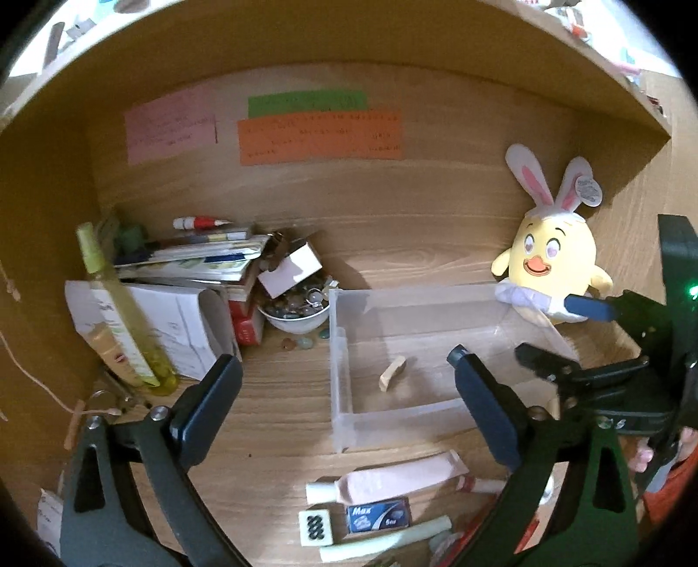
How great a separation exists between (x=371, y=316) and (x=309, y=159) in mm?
212

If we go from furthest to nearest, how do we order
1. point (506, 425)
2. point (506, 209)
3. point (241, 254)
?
1. point (506, 209)
2. point (241, 254)
3. point (506, 425)

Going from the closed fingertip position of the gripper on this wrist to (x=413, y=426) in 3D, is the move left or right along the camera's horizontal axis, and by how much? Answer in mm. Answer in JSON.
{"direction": "right", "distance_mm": 56}

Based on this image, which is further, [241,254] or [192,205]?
[192,205]

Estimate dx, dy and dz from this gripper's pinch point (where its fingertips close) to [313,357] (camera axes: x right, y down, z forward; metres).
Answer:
(-0.043, 0.059, 0.193)

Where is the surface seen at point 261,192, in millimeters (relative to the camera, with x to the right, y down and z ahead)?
(-113, -118, 324)

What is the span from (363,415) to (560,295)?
1.003 ft

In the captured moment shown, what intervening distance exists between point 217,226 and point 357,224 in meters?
0.19

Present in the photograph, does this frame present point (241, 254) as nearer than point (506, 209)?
Yes

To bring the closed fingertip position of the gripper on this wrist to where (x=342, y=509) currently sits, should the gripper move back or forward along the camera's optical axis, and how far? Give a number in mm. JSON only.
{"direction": "forward", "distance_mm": 37}

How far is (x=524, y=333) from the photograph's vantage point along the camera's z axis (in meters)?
0.30

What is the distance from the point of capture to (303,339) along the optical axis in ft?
1.09

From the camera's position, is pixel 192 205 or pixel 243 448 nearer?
pixel 243 448

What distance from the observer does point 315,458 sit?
0.699 ft

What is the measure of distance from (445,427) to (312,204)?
0.31 metres

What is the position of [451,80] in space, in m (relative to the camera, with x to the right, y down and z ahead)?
(0.138, -0.269, 0.263)

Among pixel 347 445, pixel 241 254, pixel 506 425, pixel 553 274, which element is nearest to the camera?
pixel 506 425

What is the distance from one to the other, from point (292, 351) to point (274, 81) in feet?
1.12

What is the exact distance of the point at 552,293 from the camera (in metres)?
0.29

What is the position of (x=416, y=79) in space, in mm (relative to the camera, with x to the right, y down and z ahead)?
(87, -258, 262)

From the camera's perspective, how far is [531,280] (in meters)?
0.32

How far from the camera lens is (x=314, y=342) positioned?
0.34m

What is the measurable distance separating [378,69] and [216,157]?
23.3 centimetres

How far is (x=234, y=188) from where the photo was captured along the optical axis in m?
0.32

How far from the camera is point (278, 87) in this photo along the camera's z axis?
0.831 ft

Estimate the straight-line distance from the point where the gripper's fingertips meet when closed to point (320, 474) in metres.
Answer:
0.16

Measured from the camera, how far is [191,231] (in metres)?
0.32
